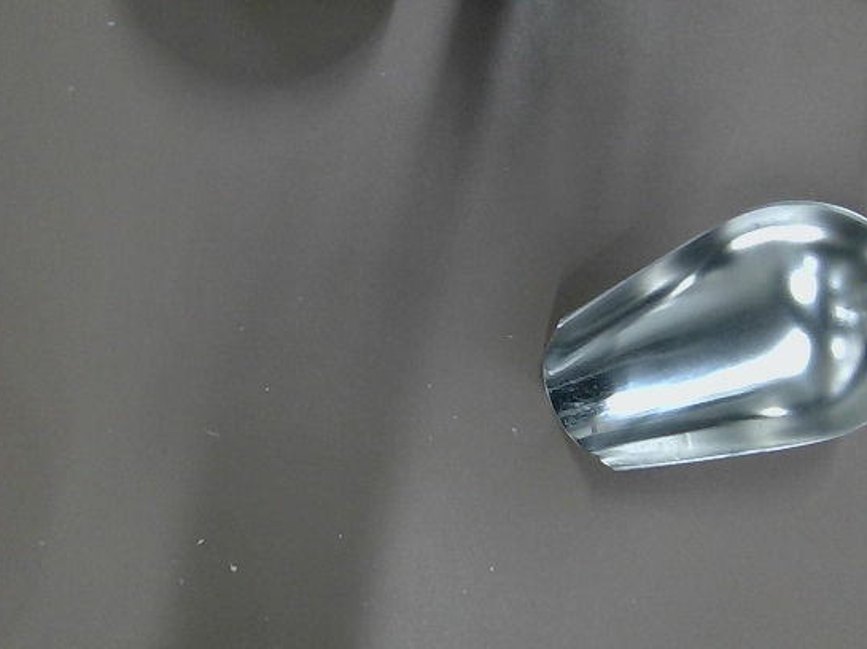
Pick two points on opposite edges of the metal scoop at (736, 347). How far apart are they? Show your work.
Real span: about 9.2 cm
Endpoints: (713, 230), (757, 451)
Span in pixels = sqrt((757 - 713)^2 + (451 - 230)^2) = 225 px
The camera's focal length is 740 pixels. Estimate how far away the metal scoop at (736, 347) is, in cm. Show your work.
Depth = focal length * real span / span in pixels = 740 * 9.2 / 225 = 30.3 cm
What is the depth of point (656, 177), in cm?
33.0
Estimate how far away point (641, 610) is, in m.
0.323
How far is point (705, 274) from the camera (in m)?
0.300
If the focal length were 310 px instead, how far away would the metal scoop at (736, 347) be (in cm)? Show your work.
Depth = focal length * real span / span in pixels = 310 * 9.2 / 225 = 12.7 cm
